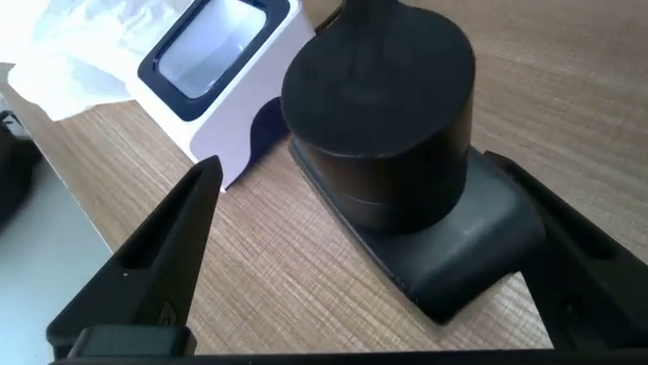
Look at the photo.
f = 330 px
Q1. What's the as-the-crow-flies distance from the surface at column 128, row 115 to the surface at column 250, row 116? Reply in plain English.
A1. I'd say 0.158 m.

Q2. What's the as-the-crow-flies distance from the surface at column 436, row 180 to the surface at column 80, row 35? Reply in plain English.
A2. I'd say 0.326 m.

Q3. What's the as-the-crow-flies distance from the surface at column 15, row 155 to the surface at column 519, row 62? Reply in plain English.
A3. I'd say 1.749 m.

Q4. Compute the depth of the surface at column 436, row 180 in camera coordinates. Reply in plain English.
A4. Approximately 0.059 m.

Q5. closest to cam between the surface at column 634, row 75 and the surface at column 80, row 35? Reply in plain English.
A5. Should be the surface at column 634, row 75.

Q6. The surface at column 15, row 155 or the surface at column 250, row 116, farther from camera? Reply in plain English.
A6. The surface at column 15, row 155 is the farther one.

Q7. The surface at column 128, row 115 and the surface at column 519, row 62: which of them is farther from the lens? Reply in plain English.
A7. I think the surface at column 128, row 115.

